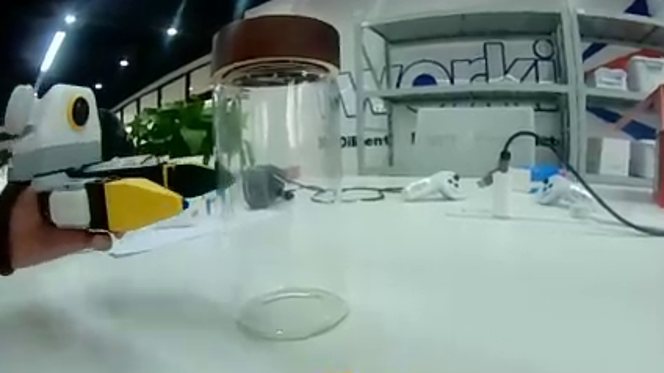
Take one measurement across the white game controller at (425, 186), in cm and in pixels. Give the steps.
True size ≈ 10.5 cm
Edge pixels: (406, 187), (459, 185)
Size in pixels = √((459 − 406)² + (187 − 185)²) = 53 px
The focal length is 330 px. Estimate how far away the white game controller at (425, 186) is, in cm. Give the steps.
Depth = focal length × true size ÷ size in pixels = 330 × 10.5 ÷ 53 = 65.4 cm
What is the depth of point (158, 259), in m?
0.319
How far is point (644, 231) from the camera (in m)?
0.327
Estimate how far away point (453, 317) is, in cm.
19.9
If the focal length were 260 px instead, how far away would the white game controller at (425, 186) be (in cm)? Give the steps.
Depth = focal length × true size ÷ size in pixels = 260 × 10.5 ÷ 53 = 51.5 cm
